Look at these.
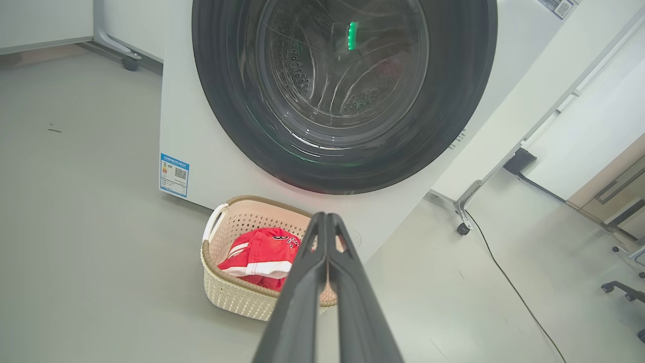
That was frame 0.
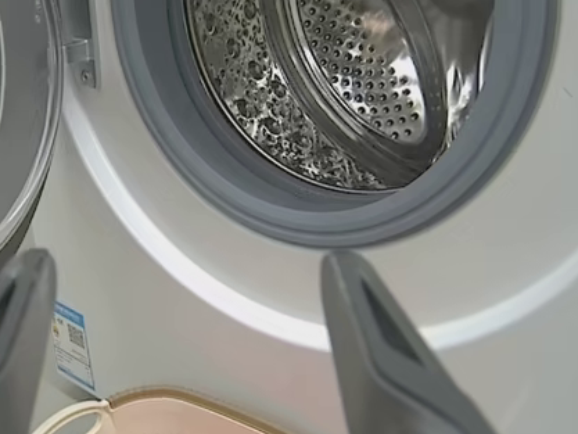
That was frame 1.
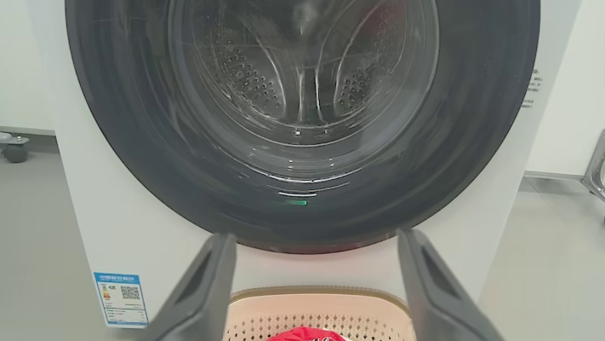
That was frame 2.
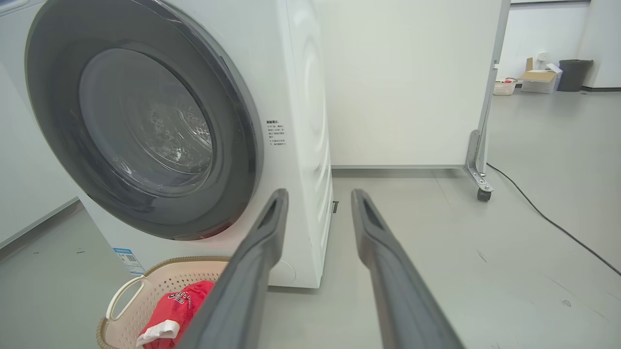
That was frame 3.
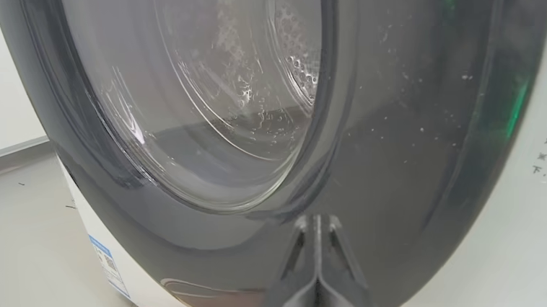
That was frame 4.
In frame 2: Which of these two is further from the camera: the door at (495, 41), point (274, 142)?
Point (274, 142).
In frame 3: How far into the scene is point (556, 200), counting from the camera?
83.1cm.
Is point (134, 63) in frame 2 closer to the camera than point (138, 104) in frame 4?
No.
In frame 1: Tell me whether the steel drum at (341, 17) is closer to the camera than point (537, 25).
No.
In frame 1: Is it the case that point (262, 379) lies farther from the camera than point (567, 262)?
Yes.
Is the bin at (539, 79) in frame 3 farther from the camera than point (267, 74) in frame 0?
Yes.
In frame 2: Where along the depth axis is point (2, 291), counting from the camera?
69.9cm.
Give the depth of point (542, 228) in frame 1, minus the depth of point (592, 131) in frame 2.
-71.3cm.
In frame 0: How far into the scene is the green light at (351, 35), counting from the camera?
43.8cm.
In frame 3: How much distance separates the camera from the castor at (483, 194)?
89.2cm.
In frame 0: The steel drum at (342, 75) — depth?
47.7cm.
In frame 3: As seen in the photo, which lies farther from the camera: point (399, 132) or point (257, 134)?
Point (399, 132).
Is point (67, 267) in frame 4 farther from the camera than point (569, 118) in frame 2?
No.
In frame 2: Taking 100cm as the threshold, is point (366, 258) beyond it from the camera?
No.
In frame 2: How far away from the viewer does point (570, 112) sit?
115.0cm.
